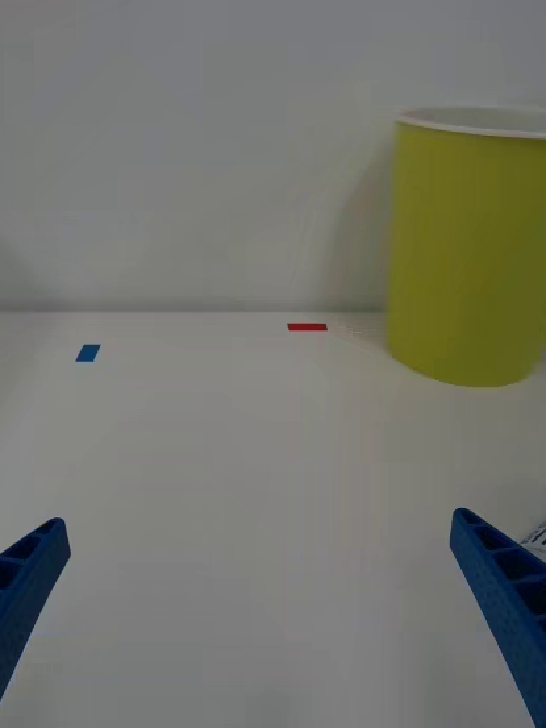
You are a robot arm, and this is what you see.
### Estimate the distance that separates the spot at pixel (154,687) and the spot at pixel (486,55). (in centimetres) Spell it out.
Sixty centimetres

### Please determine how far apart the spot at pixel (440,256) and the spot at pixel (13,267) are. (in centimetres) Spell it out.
Forty-eight centimetres

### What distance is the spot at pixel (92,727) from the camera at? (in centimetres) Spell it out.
Twenty-three centimetres

